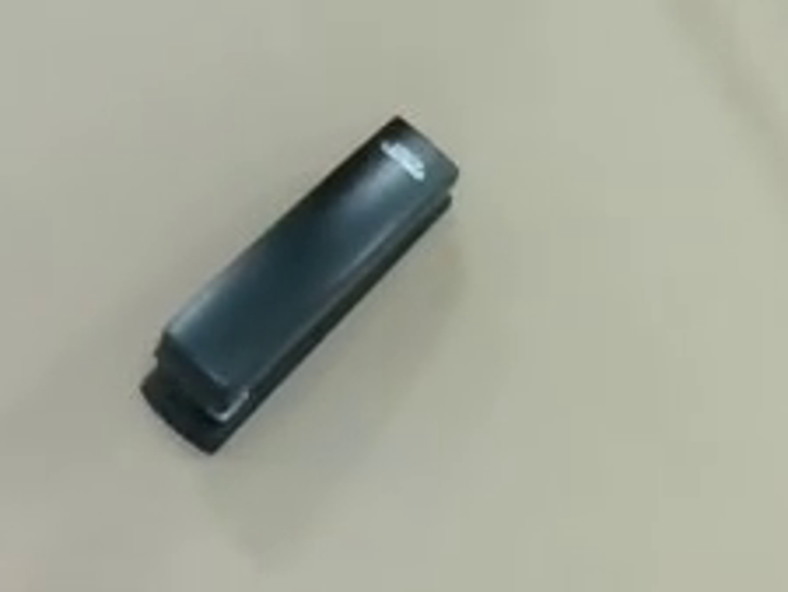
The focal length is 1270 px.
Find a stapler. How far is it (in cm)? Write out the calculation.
Pixel: (295, 285)
Edges: (162, 419), (430, 137)
Size in the image = √((430 - 162)² + (419 - 137)²) = 389 px
Actual size ≈ 12.1 cm
Distance from the camera = focal length · actual size / size in the image = 1270 · 12.1 / 389 = 39.5 cm
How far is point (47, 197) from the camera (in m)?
0.420
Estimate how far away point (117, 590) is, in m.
0.391
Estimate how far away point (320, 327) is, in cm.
39.3
